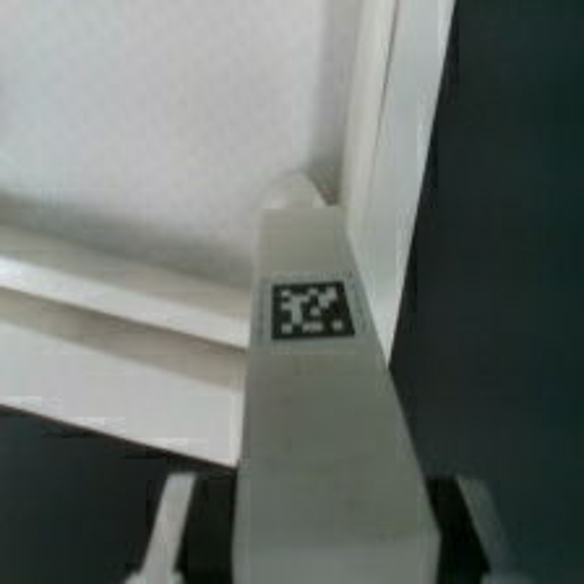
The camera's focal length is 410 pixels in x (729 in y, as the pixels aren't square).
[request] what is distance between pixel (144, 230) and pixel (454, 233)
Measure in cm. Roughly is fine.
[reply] My estimate is 15 centimetres.
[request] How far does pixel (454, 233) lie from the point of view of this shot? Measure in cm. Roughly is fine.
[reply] Looks like 21 centimetres.
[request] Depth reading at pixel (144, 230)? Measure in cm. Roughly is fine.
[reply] I'd estimate 19 centimetres.
